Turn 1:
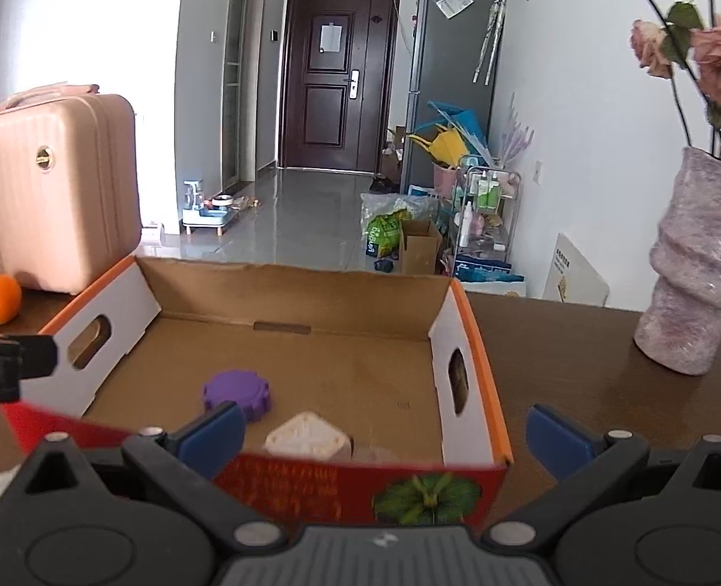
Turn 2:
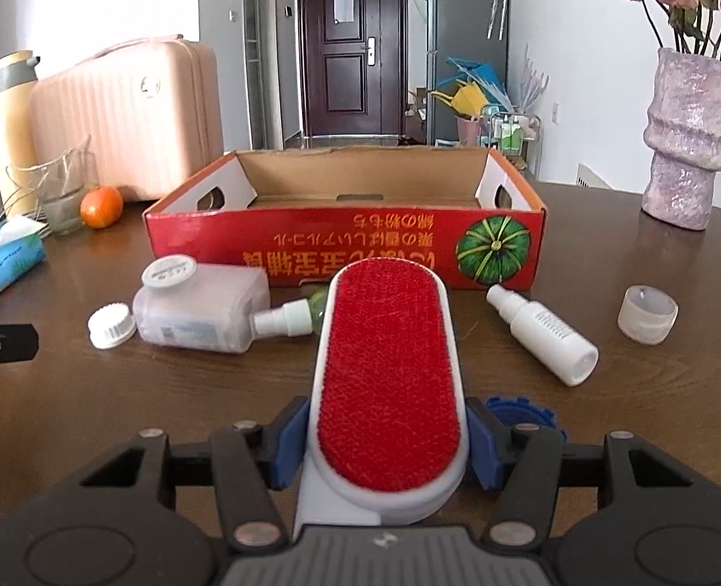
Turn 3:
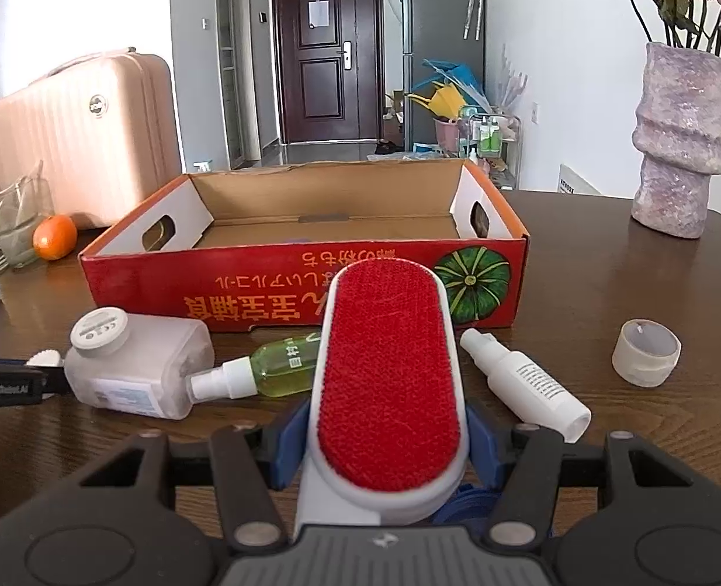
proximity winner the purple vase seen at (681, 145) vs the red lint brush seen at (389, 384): the red lint brush
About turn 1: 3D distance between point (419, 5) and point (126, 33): 6 feet
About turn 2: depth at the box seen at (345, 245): 1 foot
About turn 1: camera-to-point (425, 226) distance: 8 feet
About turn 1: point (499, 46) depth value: 8 feet
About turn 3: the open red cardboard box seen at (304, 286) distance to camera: 1 foot
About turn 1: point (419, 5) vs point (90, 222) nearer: point (90, 222)
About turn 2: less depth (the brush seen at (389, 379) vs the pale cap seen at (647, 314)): the brush
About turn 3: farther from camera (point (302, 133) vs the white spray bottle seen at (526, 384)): point (302, 133)
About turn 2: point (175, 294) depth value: 1 foot
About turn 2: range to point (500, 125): 6 feet
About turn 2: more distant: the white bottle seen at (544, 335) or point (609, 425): the white bottle seen at (544, 335)
